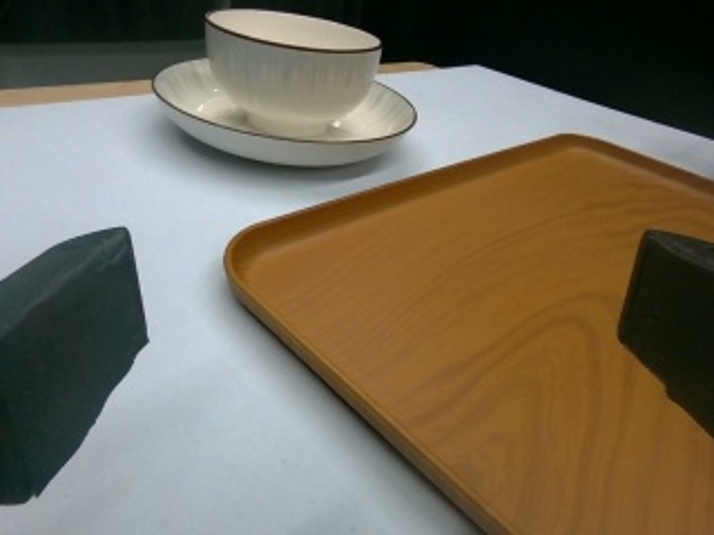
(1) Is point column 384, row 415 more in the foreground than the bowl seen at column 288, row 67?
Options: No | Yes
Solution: Yes
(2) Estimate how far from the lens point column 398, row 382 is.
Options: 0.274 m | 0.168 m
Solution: 0.168 m
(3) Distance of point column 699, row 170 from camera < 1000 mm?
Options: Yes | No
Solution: Yes
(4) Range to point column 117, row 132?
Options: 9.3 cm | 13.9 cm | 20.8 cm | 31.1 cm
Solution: 31.1 cm
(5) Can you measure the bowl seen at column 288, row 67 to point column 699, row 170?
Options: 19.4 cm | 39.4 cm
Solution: 39.4 cm
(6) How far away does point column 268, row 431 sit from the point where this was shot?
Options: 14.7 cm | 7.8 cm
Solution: 14.7 cm
